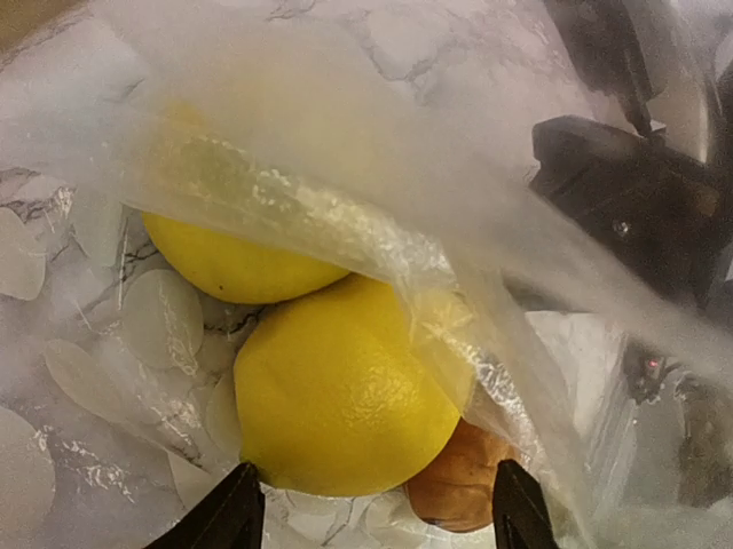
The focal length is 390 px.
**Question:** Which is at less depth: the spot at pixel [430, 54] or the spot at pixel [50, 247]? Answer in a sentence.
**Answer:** The nearer one is the spot at pixel [50, 247].

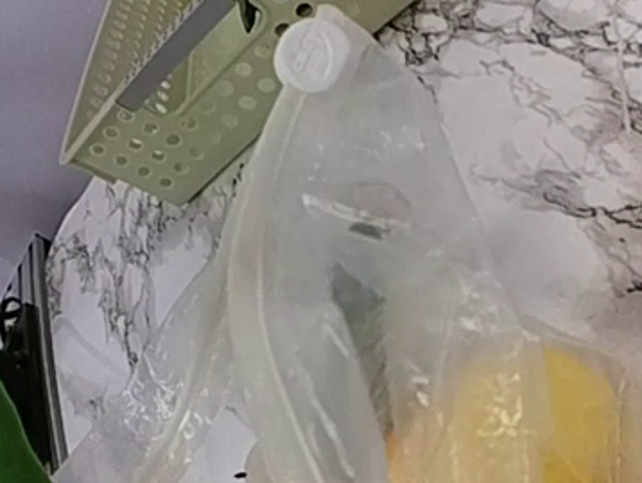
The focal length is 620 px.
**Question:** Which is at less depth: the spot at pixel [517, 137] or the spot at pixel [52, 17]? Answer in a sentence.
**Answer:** The nearer one is the spot at pixel [517, 137].

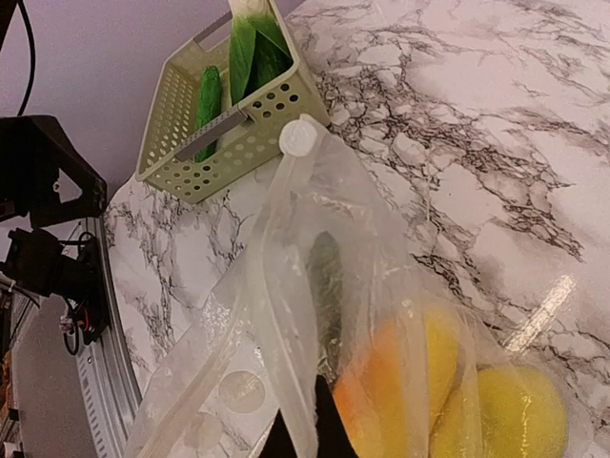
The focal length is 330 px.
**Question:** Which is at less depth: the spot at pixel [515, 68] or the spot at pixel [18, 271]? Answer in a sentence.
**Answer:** The nearer one is the spot at pixel [515, 68].

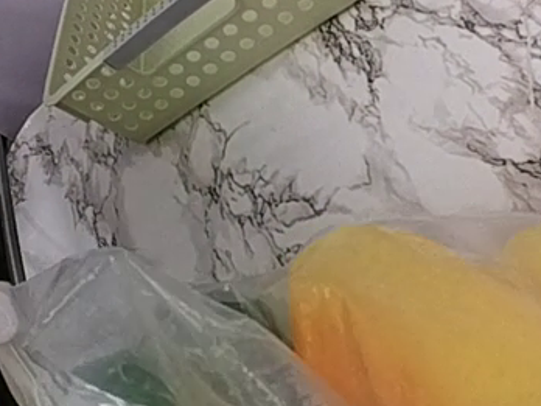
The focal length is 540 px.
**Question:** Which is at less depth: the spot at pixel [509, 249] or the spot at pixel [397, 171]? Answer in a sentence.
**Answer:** The nearer one is the spot at pixel [509, 249].

